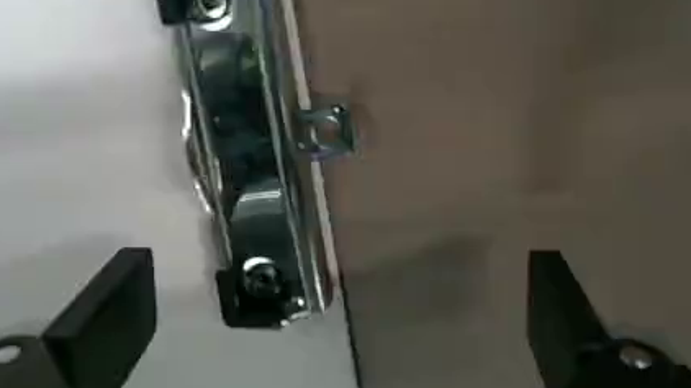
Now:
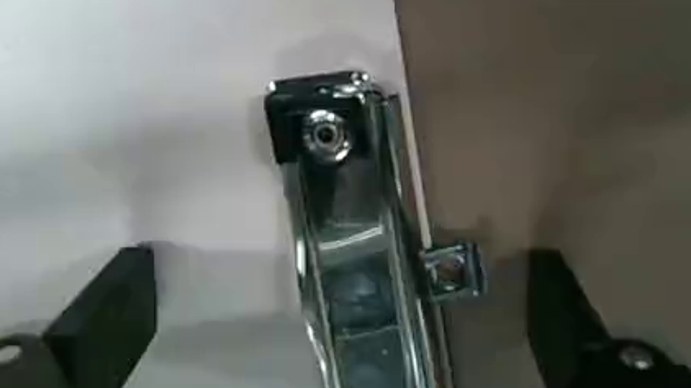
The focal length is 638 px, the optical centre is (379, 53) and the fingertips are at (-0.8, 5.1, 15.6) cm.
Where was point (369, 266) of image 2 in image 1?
[246, 106]
